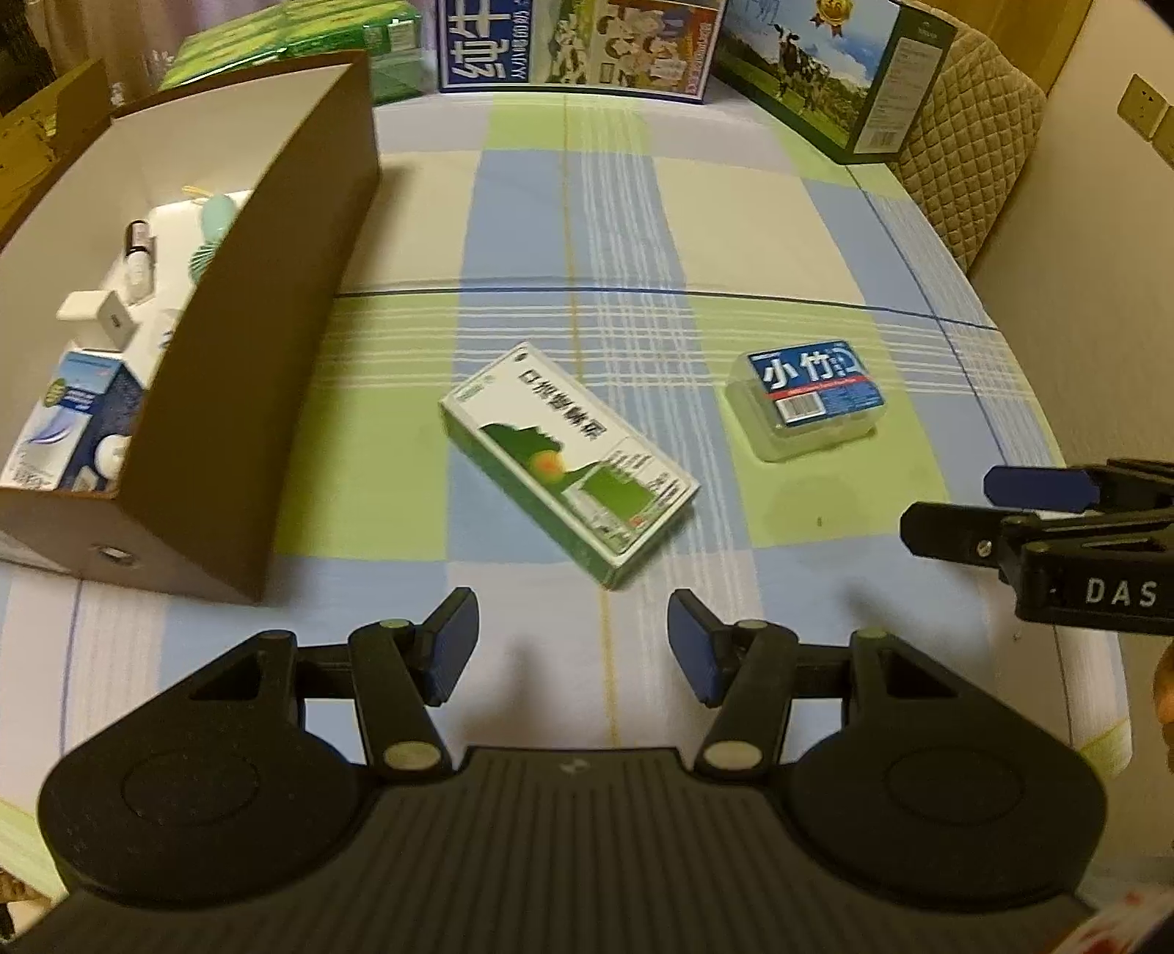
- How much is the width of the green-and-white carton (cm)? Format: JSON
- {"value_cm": 6.0}
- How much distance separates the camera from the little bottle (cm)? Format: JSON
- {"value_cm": 29.7}
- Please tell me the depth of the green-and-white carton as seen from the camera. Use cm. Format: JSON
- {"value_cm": 23.6}
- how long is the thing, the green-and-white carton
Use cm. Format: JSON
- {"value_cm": 11.6}
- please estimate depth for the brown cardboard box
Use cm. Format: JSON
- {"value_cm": 20.1}
